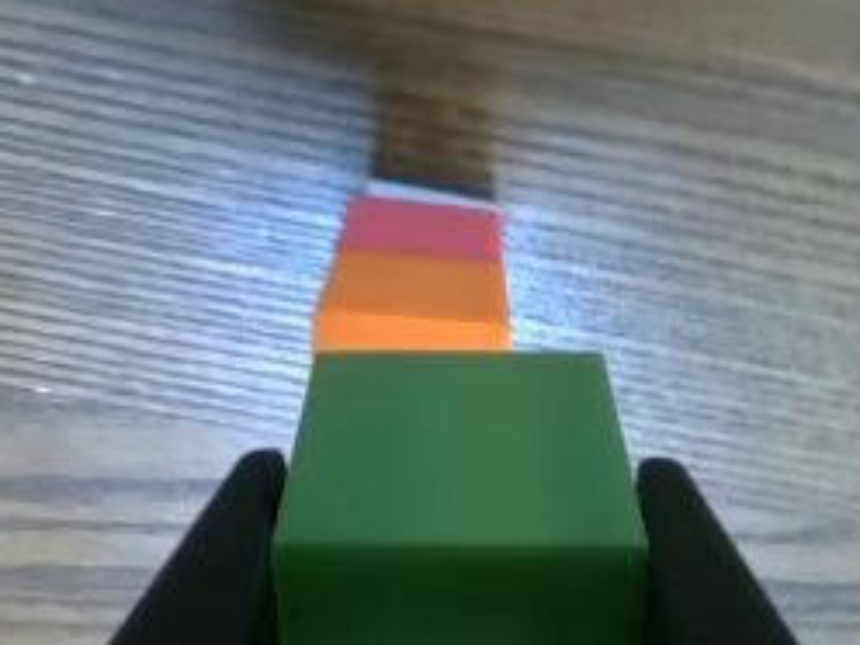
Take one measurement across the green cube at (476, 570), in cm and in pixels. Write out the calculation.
Physical span ≈ 2.6 cm
Edges: (275, 570), (646, 570)
Span in the image = 646 - 275 = 371 px
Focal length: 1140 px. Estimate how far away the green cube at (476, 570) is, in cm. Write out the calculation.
Depth = focal length * physical span / span in the image = 1140 * 2.6 / 371 = 8.0 cm
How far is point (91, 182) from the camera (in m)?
0.224
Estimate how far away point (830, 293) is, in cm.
22.8
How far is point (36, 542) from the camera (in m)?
0.242
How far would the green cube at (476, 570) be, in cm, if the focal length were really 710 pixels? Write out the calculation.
Depth = focal length * physical span / span in the image = 710 * 2.6 / 371 = 5.0 cm
